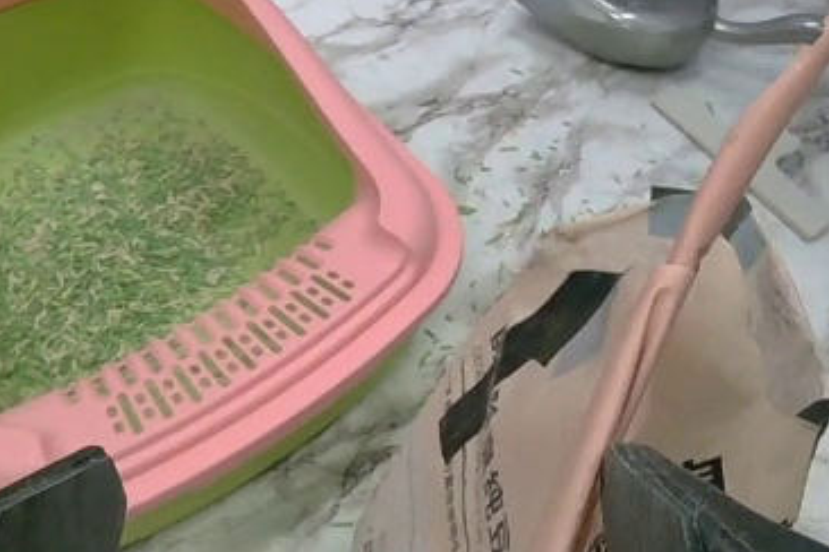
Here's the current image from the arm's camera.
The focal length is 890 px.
From the lens, the litter box at (73,204) is about 53 centimetres away.
The litter box at (73,204) is positioned to the gripper's left.
